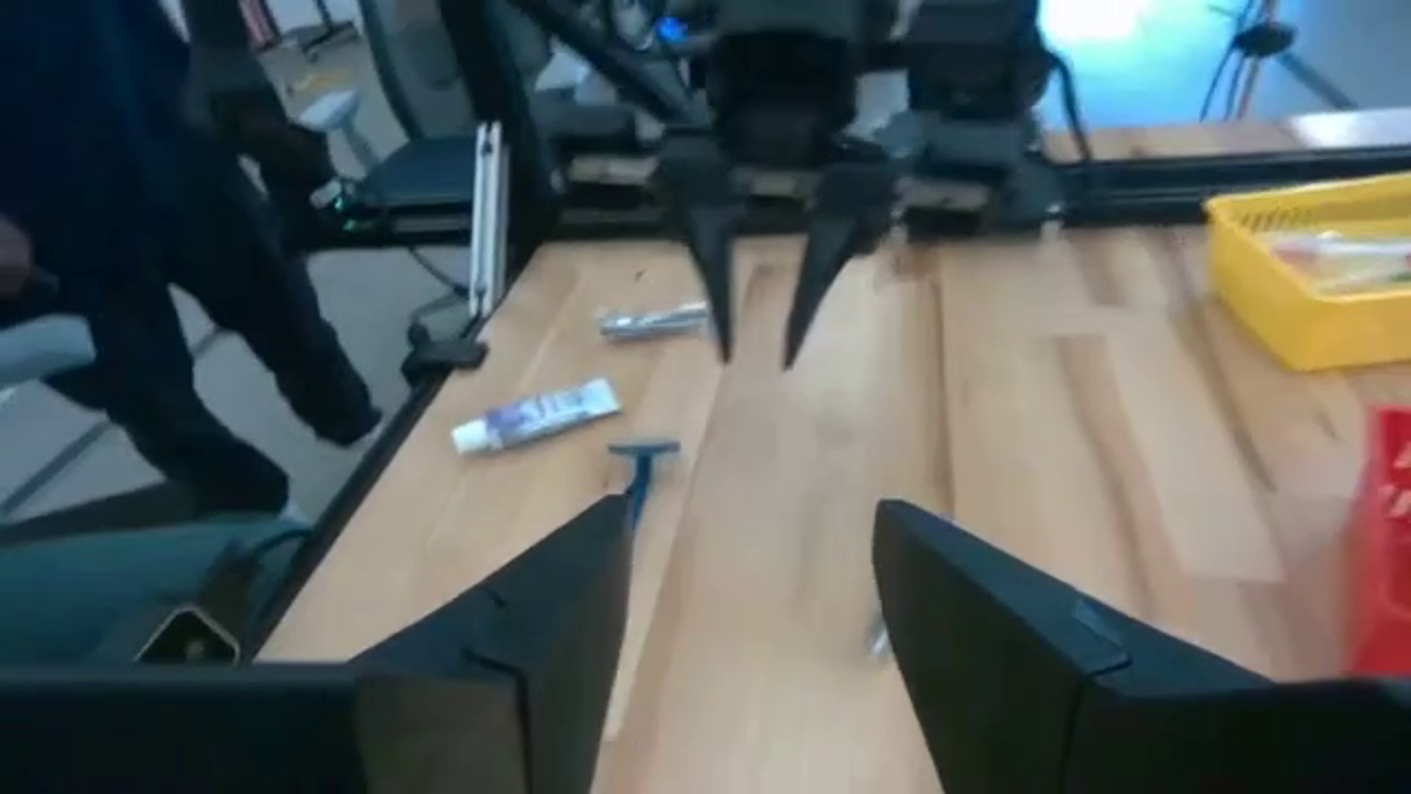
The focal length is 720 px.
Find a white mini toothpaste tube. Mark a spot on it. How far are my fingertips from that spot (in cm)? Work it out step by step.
Where the fingertips would meet: at (768, 522), depth ≈ 10.9 cm
White mini toothpaste tube: at (545, 415), depth ≈ 43.3 cm
Forward = object depth - fingertip depth = 43.3 - 10.9 = 32.4 cm
Right of the fingertips ≈ -10.3 cm
Down from the fingertips ≈ -0.9 cm
Total distance = sqrt(forward^2 + right^2 + down^2) = sqrt(32.4^2 + (-10.3)^2 + (-0.9)^2) = 34.0 cm
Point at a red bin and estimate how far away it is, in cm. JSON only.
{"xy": [1379, 532], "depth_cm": 25.8}
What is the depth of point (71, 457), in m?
1.73
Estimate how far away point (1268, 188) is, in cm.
51.0
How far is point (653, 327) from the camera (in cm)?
49.6
